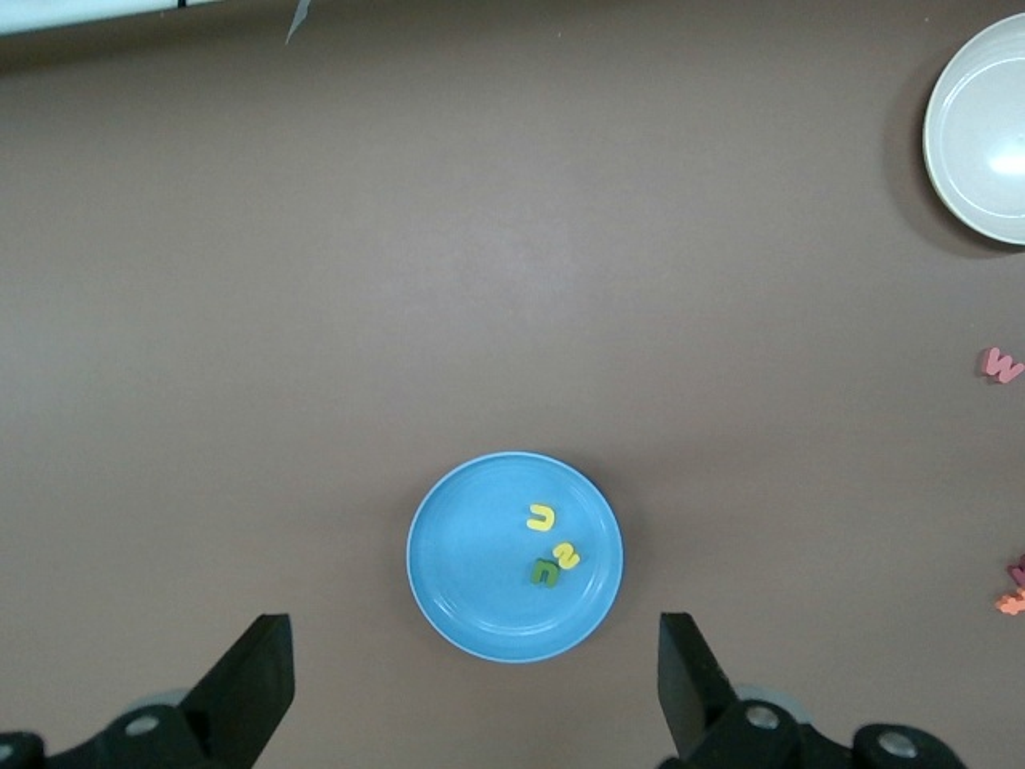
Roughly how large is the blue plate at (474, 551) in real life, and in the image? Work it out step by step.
Actual size ≈ 19.8 cm
Opposite edges: (407, 557), (622, 557)
Apparent size = 622 - 407 = 215 px
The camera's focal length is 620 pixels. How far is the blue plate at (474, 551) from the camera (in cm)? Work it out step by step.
Depth = focal length · actual size / apparent size = 620 · 19.8 / 215 = 57.1 cm
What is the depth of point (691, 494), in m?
0.584
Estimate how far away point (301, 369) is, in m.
0.581
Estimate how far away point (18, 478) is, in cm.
59.3
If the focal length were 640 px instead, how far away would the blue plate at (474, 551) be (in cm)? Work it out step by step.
Depth = focal length · actual size / apparent size = 640 · 19.8 / 215 = 58.9 cm
